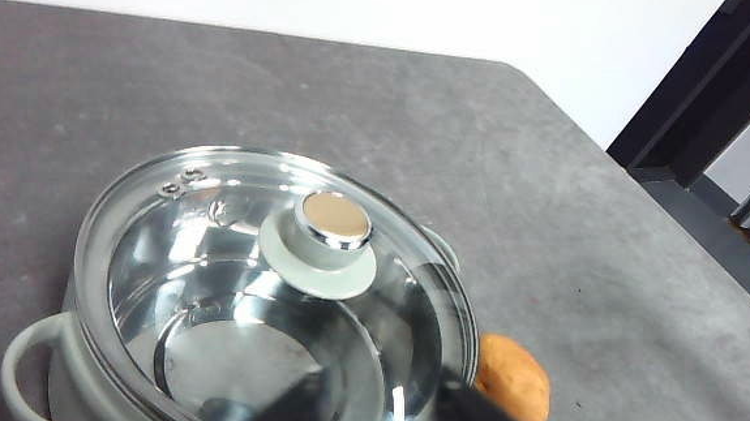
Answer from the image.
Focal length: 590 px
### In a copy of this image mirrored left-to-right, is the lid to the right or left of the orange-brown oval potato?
right

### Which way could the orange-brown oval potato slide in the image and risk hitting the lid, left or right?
left

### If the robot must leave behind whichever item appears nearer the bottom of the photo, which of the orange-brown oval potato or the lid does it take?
the lid

